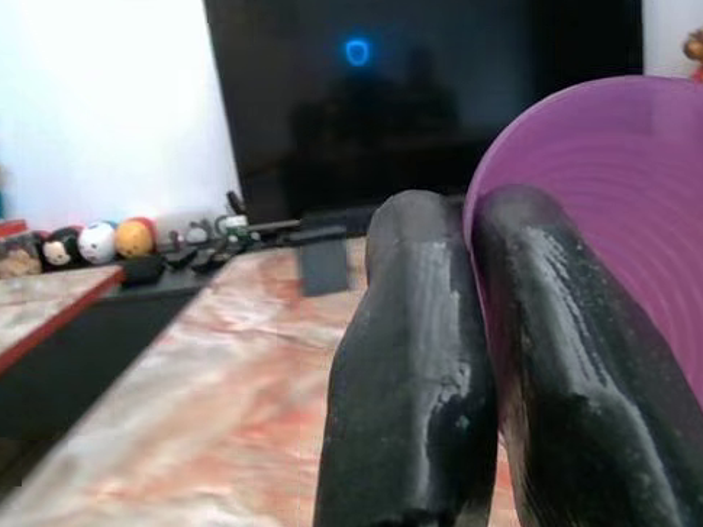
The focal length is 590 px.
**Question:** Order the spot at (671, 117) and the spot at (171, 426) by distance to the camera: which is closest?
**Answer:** The spot at (671, 117)

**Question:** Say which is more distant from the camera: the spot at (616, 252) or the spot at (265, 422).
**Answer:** The spot at (265, 422)

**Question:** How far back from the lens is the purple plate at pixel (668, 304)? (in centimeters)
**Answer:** 12.6 centimeters

